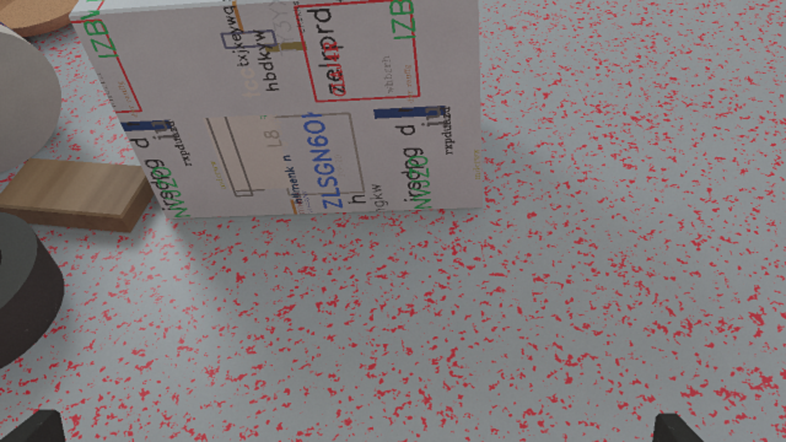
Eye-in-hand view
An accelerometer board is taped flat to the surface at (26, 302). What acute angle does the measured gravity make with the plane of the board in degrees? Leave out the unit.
0
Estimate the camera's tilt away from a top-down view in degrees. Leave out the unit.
44
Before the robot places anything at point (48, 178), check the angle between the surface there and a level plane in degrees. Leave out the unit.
0
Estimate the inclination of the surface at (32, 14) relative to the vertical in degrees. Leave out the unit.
90
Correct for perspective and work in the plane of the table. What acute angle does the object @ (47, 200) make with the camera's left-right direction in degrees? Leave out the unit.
12
